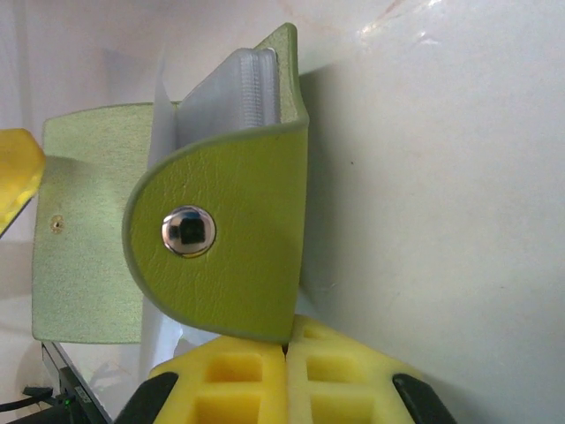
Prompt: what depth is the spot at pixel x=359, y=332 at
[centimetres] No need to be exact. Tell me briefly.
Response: The camera is separated from the spot at pixel x=359, y=332 by 9 centimetres.

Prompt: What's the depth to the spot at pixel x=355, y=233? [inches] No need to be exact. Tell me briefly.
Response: The spot at pixel x=355, y=233 is at a depth of 4 inches.

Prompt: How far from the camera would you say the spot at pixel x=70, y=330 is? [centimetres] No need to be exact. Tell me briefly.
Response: From the lens, the spot at pixel x=70, y=330 is about 15 centimetres away.

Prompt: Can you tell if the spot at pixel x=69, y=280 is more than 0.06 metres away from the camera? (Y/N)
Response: Y.

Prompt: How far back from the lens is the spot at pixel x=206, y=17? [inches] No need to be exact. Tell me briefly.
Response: The spot at pixel x=206, y=17 lies at roughly 6 inches from the camera.

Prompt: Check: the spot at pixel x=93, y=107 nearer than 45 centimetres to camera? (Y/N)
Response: Y.

